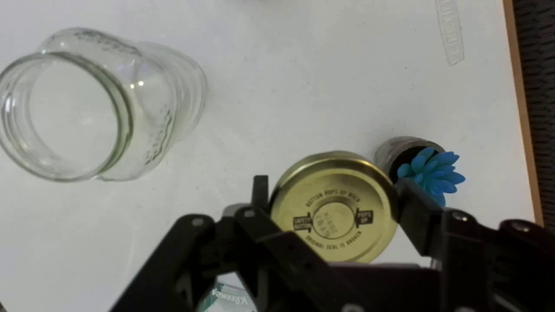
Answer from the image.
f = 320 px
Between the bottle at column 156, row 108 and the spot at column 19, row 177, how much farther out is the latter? 15.0 cm
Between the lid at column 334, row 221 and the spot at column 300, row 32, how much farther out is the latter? 15.2 cm
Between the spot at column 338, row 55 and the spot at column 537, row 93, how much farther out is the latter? 4.9 cm
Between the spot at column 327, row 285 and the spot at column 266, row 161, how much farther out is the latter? 25.9 cm
